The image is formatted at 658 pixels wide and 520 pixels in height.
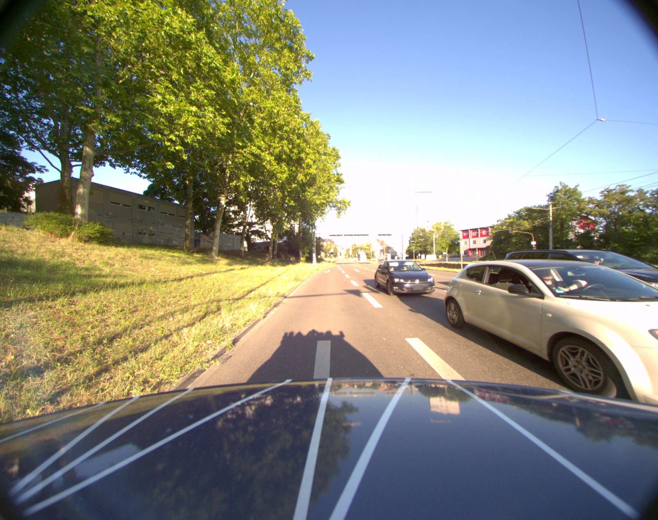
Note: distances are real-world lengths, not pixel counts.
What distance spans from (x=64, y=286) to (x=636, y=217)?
59798 mm

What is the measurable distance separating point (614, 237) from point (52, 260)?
5963 centimetres

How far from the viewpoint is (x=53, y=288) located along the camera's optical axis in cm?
583

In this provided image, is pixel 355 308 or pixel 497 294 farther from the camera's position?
pixel 355 308

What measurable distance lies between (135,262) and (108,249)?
1.77 m

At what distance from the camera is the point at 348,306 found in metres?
8.17

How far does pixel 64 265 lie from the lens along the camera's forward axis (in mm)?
7580

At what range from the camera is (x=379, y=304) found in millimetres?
8418

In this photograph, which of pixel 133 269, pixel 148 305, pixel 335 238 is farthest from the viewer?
pixel 335 238

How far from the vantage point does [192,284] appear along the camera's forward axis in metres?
10.3

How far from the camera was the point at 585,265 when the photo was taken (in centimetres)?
676

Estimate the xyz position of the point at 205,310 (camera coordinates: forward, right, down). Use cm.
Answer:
(634, -342, 130)

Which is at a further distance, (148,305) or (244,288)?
(244,288)

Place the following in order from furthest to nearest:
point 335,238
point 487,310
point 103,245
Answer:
point 335,238 → point 103,245 → point 487,310

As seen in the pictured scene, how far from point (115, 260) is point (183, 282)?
10.8ft

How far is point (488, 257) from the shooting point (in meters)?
58.0

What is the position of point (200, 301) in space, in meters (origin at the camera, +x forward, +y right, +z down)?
(7.31, -4.11, 1.23)

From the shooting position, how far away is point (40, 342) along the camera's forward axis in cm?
379

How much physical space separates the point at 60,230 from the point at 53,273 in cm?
496

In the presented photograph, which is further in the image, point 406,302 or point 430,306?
point 406,302

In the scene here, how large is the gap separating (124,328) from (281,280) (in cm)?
1229

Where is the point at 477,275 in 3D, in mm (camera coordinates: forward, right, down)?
(4525, 2882, 251)

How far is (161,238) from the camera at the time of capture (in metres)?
27.9
